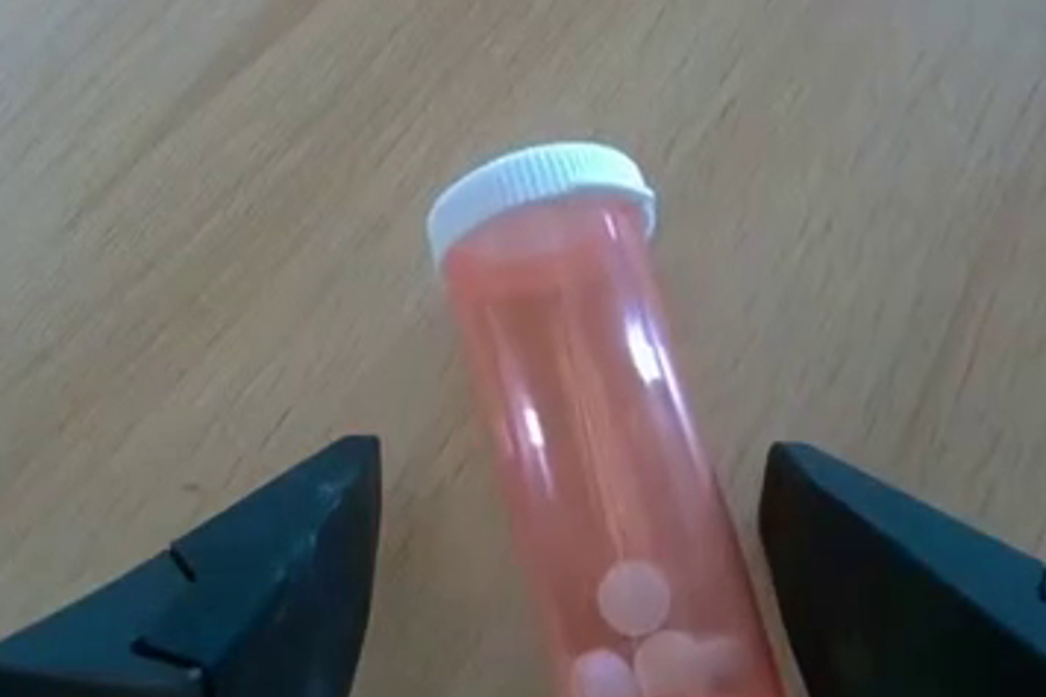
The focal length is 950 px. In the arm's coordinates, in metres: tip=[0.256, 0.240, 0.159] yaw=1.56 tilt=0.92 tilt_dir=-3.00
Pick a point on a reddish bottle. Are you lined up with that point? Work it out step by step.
Reddish bottle: at (606, 498)
Where the gripper would land if lowered straight down: (577, 487)
Gap right in the image ≈ 0.003 m
Gap up in the image ≈ -0.002 m
Image right, in the arm's axes = (cos(yaw), sin(yaw)) = (cos(1.56), sin(1.56)) = (0.011, 1.000)
Image up, in the arm's axes = (-sin(yaw), cos(yaw)) = (-1.000, 0.011)
Move = gap right × image right + gap up × image up = 0.003 × (0.011, 1.000) + (-0.002) × (-1.000, 0.011) = (0.002, 0.003) m
Goal = tip + move = (0.256, 0.240) + (0.002, 0.003) = (0.258, 0.243) m
Length of the move = √(0.002² + 0.003²) = 0.004 m
Lined up (within 0.02 m)? 0.004 < 0.02, so yes
